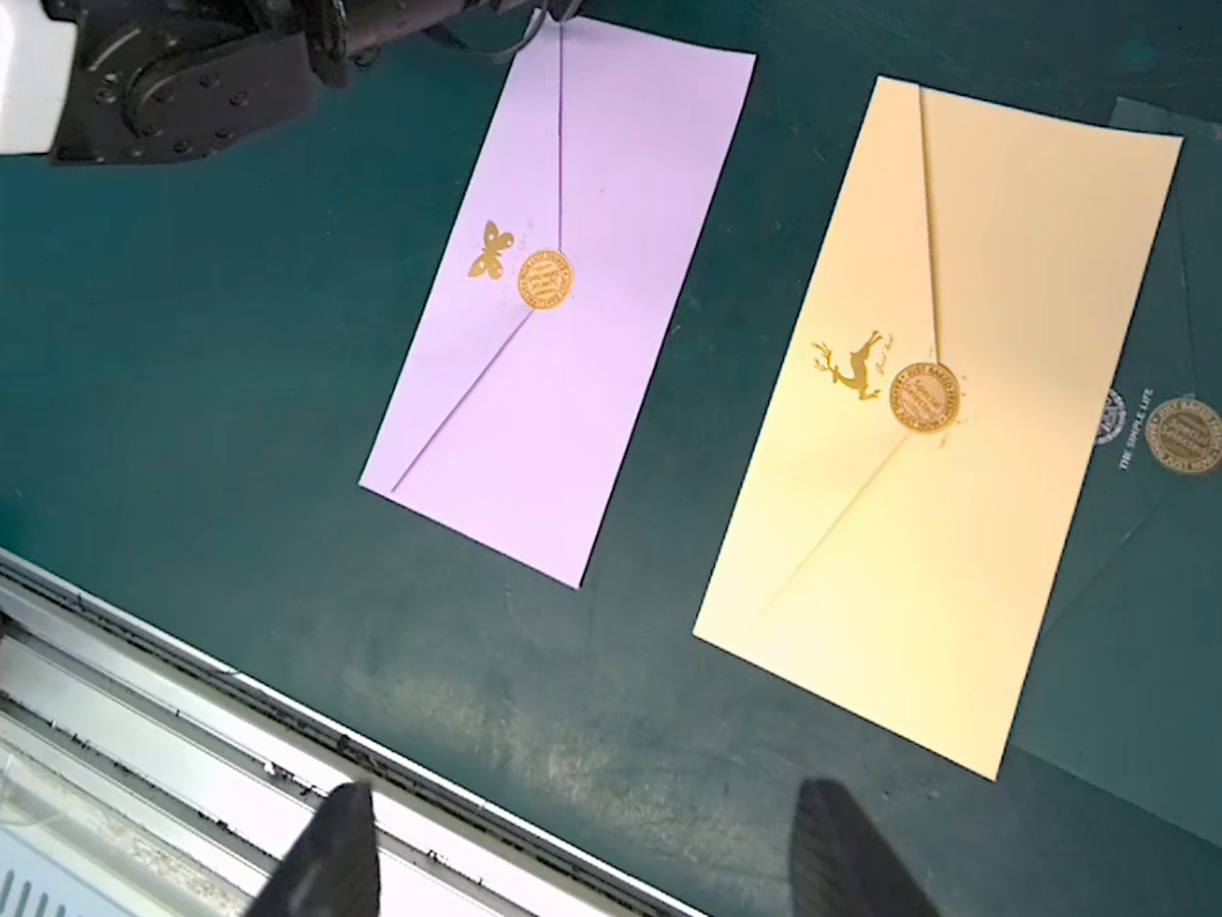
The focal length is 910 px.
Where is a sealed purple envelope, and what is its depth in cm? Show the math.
Location: (576, 299)
Endpoints: (469, 537), (642, 33)
Size in the image = √((642 − 469)² + (537 − 33)²) = 533 px
Physical size ≈ 22.1 cm
Depth = focal length × physical size ÷ size in the image = 910 × 22.1 ÷ 533 = 37.7 cm
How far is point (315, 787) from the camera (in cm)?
38.6
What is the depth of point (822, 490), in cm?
34.9
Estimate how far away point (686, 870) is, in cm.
33.7
